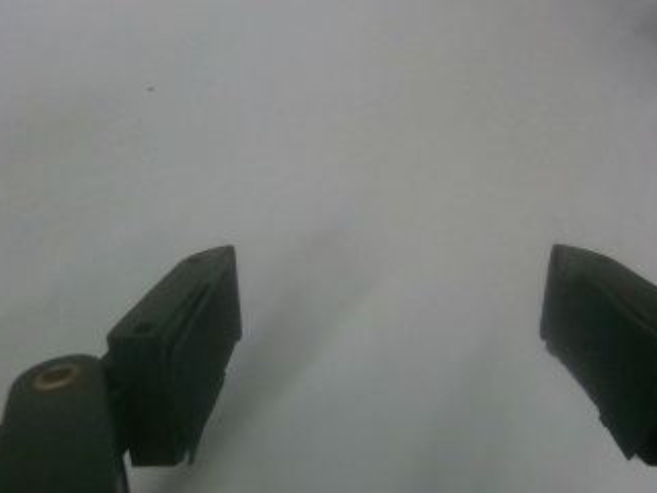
Question: What depth would a depth sensor at the camera report for the spot at pixel column 354, row 257 in m? Round it.
Answer: Around 0.17 m

Question: For this image, is the camera closer to the spot at pixel column 308, row 405 or not, when compared with the spot at pixel column 159, row 305? (Y/N)
Answer: N

Question: How far away from the viewer does the spot at pixel column 142, row 177 sit in m? Round it.
Answer: Around 0.16 m

